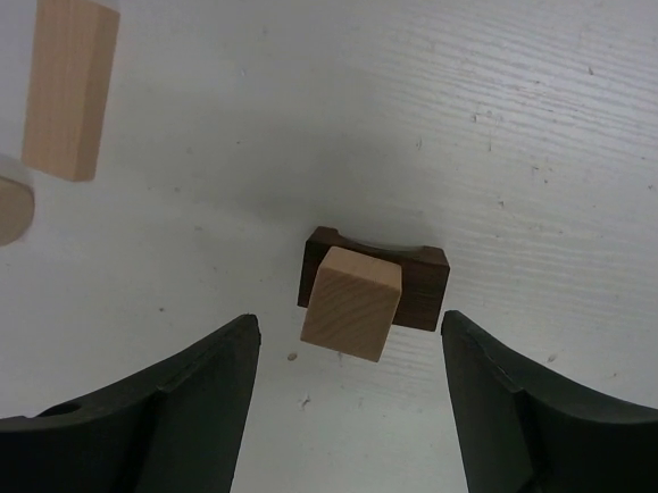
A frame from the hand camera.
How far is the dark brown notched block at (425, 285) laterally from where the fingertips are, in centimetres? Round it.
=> right 3 centimetres
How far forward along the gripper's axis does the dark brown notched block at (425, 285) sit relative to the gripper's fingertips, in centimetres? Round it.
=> about 3 centimetres
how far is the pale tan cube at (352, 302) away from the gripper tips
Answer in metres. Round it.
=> about 0.01 metres
